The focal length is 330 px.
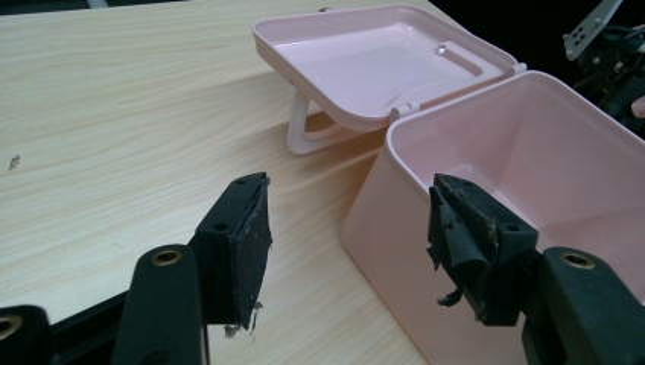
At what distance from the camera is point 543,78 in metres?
0.296

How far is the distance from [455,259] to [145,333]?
0.213ft

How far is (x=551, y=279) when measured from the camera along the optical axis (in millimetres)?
61

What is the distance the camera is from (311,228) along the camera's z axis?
0.964 feet

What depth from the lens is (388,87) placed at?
29.0 centimetres

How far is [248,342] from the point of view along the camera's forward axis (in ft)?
0.753

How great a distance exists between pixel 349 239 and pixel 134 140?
0.717ft

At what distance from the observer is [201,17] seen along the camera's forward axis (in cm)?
44.9

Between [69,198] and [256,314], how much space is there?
0.177 m

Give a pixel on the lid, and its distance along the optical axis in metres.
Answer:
(365, 58), 0.322 metres

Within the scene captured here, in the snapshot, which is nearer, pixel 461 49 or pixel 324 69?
pixel 324 69

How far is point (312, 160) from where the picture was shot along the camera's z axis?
0.342 m

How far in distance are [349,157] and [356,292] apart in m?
0.146

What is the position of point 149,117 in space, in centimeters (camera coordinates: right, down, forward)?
(-17.1, -6.4, 32.7)

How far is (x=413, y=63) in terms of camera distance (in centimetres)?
33.3

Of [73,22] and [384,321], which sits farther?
[73,22]

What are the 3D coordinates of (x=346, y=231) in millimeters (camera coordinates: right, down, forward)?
(21, 42, 276)

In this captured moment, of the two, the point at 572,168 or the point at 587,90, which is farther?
the point at 587,90
